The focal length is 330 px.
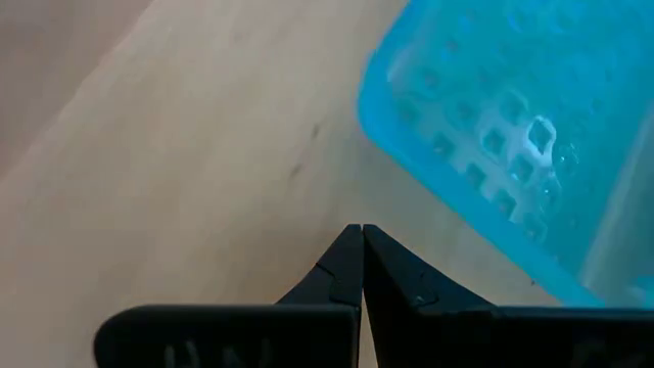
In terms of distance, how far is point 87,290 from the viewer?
0.311ft

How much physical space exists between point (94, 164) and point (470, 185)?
0.126 m

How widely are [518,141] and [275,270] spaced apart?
0.104 meters

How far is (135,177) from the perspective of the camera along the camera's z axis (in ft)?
0.333

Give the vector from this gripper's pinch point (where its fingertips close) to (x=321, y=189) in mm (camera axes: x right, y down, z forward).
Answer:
(-13, -18, 4)

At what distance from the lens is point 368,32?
13.2 cm

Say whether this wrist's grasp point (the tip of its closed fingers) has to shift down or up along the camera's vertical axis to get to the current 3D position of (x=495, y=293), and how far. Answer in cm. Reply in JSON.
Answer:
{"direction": "down", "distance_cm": 2.1}

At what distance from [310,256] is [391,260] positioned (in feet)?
0.122

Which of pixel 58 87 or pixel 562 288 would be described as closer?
pixel 58 87

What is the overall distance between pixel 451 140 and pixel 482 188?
0.021m

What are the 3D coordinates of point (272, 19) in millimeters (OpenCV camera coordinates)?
(-22, -63, 125)

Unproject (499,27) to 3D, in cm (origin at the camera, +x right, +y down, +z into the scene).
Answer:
(6.9, -6.6, 13.4)

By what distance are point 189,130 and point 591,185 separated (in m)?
0.156

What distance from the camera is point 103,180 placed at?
0.099 metres

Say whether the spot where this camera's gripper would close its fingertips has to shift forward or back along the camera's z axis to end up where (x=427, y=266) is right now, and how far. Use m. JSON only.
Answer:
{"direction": "back", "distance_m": 0.033}

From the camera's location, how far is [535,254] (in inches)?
4.87

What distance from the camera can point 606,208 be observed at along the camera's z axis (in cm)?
13.3

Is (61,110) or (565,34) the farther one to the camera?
(565,34)

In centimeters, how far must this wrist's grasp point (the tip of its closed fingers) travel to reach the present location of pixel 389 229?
1.4

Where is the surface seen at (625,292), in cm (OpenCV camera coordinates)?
(11.3, 4.0, 12.5)

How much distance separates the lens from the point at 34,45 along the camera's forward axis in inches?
4.08

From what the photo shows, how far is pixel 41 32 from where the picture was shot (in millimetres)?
104

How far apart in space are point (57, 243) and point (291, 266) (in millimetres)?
68

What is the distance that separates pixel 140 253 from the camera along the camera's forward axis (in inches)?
3.93

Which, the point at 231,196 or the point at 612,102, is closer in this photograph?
the point at 231,196
